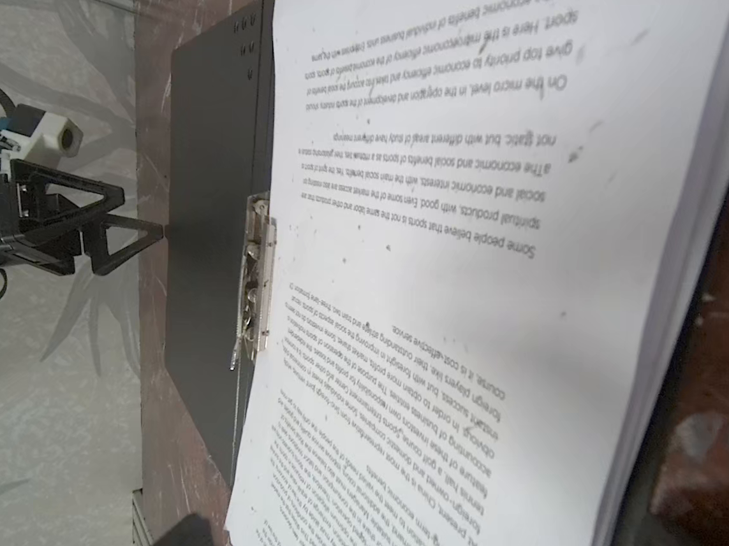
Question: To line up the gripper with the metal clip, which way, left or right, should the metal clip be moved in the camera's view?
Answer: right

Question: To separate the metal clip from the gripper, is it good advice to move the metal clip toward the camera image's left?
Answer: yes

